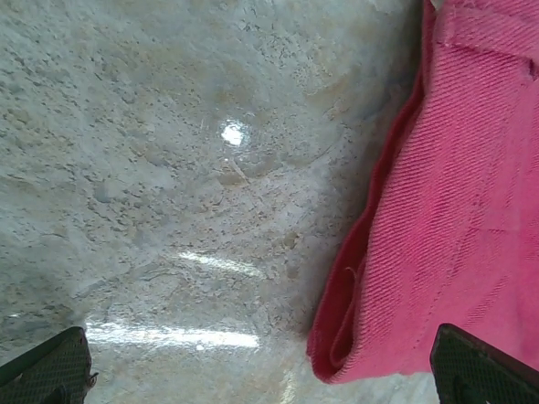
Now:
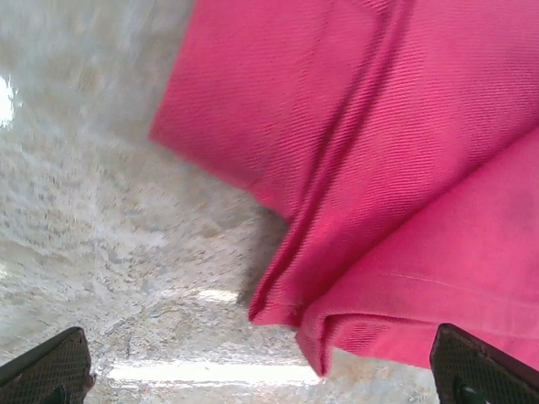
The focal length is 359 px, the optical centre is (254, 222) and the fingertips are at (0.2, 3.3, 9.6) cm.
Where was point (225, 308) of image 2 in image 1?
[232, 277]
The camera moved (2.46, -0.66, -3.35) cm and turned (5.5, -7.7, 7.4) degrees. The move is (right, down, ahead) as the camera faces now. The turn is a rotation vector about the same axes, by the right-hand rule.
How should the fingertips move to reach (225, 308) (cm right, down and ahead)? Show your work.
Same point in image 1: (232, 277)
Lens distortion: small
With the camera's turn undone = (232, 277) rotated by (-5.5, 7.7, -7.4) degrees = (290, 312)
Shift in x = 290 - 225 = 65 px
Pixels from centre = 290 - 254 = 36 px
Depth = (focal length · move right - pixels from centre · move ahead) / shift = (359 · 2.46 - 36 · (-3.35)) / 65 = (883.14 - (-120.6)) / 65 = 1003.74 / 65 = 15.4 cm
Right of the camera = (x - centre x) · depth / focal length = (225 - 254) · 15.4 / 359 = -1.2 cm
Down from the camera = (y - centre y) · depth / focal length = (308 - 222) · 15.4 / 359 = 3.7 cm
From the fingertips = (right, down, depth) - fingertips = (-1.2, 3.7, 15.4) - (0.2, 3.3, 9.6) = (-1.4, 0.4, 5.8) cm
Would the fingertips close on that exact spot? no
